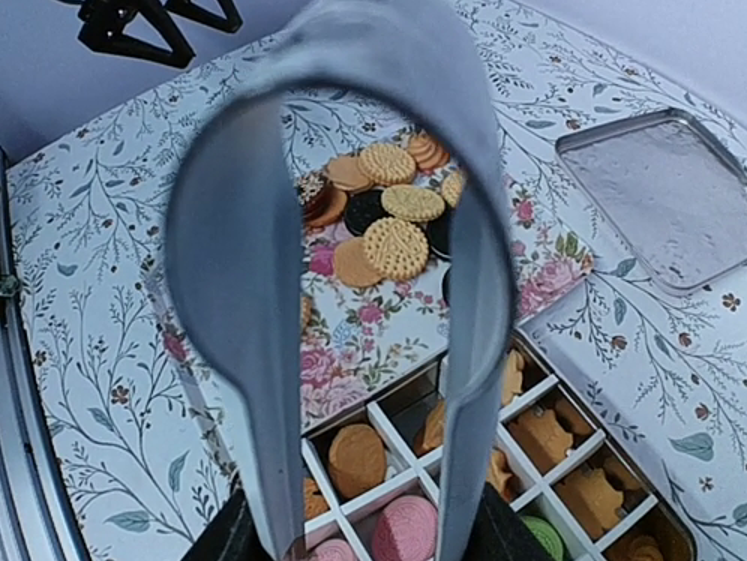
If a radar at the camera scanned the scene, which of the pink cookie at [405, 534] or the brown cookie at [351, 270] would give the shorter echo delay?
the pink cookie
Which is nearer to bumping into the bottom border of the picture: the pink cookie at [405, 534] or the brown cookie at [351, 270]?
the pink cookie
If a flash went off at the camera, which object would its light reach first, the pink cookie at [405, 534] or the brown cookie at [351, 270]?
the pink cookie
